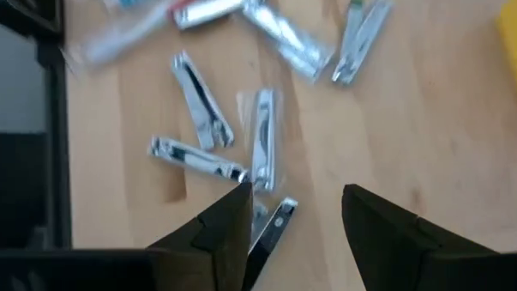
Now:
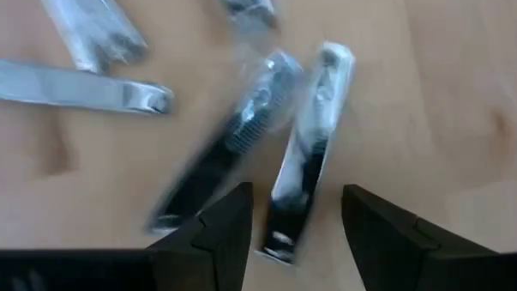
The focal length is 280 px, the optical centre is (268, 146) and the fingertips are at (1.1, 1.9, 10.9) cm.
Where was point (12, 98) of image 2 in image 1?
[166, 159]
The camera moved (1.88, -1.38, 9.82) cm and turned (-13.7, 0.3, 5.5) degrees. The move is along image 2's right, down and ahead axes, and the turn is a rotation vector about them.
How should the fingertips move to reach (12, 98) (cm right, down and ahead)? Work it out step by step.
In image 1: (166, 159)
Lens distortion: small
Corrected for the turn = (166, 159) rotated by (13.7, -0.3, -5.5) degrees = (161, 101)
Shift in x = 161 - 12 = 149 px
Pixels from centre = 161 - 268 = -107 px
Depth = (focal length · move right - pixels from centre · move ahead) / shift = (280 · 1.88 - (-107) · 9.82) / 149 = (526.4 - (-1050.74)) / 149 = 1577.14 / 149 = 10.6 cm
Right of the camera = (x - centre x) · depth / focal length = (12 - 268) · 10.6 / 280 = -9.7 cm
Down from the camera = (y - centre y) · depth / focal length = (98 - 146) · 10.6 / 280 = -1.8 cm
Offset = (right, down, depth) - fingertips = (-9.7, -1.8, 10.6) - (1.1, 1.9, 10.9) = (-10.8, -3.7, -0.3) cm
If I closed now, would that point be between the fingertips? no
